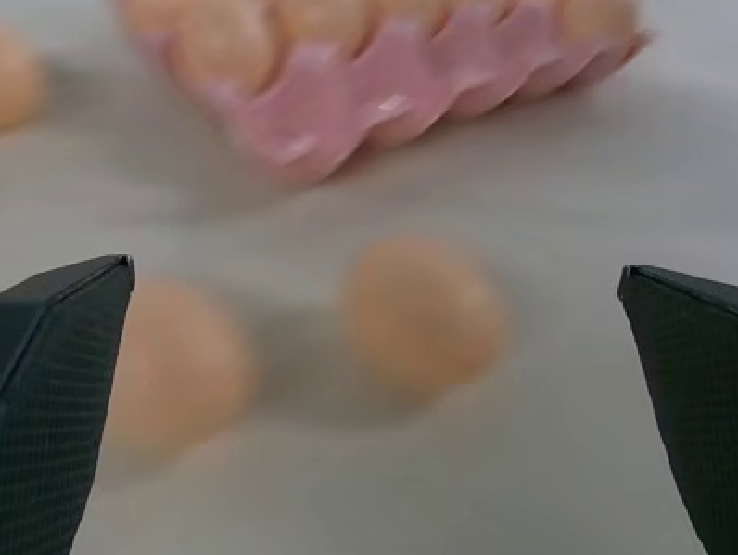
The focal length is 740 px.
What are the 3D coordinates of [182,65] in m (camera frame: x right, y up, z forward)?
(-0.067, 0.076, 0.256)

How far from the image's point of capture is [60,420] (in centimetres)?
7.3

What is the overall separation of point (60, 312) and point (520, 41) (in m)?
0.267

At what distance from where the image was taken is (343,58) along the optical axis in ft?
0.846

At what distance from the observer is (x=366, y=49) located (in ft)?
0.865

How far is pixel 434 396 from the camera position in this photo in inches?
7.51

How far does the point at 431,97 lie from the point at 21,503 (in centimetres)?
22.9

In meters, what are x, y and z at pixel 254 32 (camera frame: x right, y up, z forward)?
(-0.040, 0.086, 0.251)

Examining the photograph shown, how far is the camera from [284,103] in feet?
0.821

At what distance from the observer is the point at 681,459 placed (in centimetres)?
9.1

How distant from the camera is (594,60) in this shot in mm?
331

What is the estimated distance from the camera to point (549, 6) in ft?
1.040

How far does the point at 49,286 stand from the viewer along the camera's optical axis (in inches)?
3.19

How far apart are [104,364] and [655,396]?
0.232 feet

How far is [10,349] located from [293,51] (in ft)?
0.681

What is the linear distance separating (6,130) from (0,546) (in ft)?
0.764

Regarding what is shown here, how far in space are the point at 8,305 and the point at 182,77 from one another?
0.202m

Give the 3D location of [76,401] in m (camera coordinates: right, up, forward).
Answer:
(-0.032, -0.014, 0.078)
